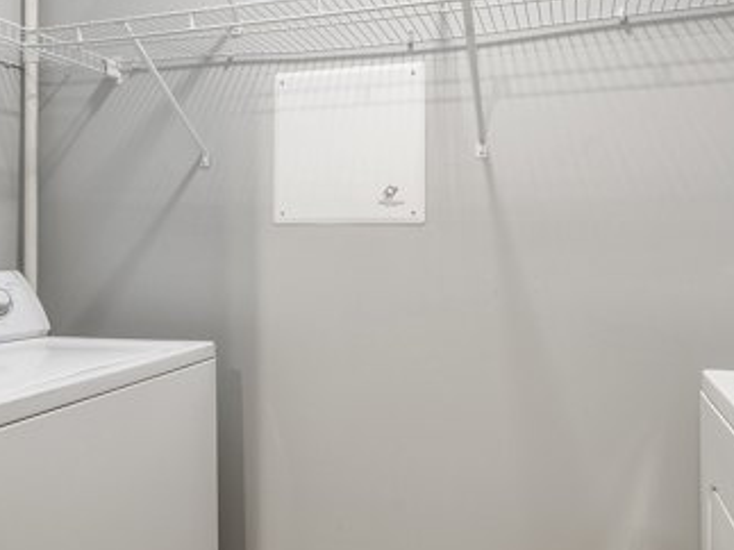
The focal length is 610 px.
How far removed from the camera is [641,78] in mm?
1363

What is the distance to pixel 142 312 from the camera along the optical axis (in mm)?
1741

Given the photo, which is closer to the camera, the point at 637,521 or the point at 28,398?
the point at 28,398

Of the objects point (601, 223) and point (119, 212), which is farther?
point (119, 212)

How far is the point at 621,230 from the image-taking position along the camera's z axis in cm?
138

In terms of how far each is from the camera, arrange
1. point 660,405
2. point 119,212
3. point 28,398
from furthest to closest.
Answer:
point 119,212 > point 660,405 > point 28,398

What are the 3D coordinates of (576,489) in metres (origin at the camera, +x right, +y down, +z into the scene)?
(0.47, 0.49, 1.43)

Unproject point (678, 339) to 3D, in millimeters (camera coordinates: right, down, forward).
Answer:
(669, 138, 1359)

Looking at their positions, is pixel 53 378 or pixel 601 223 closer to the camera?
pixel 53 378

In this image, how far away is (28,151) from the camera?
5.94 feet

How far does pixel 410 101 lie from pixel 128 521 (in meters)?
1.11

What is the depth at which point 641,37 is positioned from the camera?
4.45 ft

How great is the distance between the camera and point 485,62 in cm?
145

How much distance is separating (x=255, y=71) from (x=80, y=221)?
70 centimetres

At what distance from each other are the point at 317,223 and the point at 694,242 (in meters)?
0.87

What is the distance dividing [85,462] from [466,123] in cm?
108

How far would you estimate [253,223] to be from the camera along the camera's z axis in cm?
164

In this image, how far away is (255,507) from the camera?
1650 mm

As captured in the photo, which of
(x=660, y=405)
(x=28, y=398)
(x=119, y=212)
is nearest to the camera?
(x=28, y=398)

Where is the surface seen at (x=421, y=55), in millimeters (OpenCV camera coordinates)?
(132, -538, 1495)

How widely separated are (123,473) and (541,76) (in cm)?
123

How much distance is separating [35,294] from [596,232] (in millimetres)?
1499

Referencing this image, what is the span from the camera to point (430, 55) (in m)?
1.49
